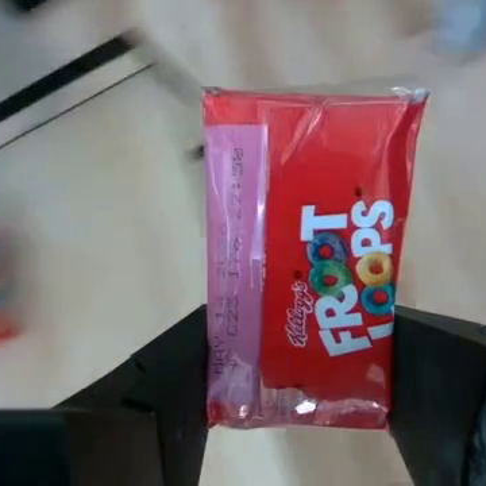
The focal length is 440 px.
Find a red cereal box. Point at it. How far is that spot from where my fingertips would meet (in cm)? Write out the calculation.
Where the fingertips would meet: at (287, 323), depth ≈ 11.0 cm
Red cereal box: at (311, 153), depth ≈ 8.1 cm
Ahead = object depth − fingertip depth = 8.1 − 11.0 = -2.9 cm
Right of the fingertips ≈ 0.2 cm
Down from the fingertips ≈ -3.6 cm
Straight-line distance = √(ahead² + right² + down²) = √((-2.9)² + 0.2² + (-3.6)²) = 4.6 cm
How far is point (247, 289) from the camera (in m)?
0.08
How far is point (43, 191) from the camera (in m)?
0.38
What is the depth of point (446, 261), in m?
0.35
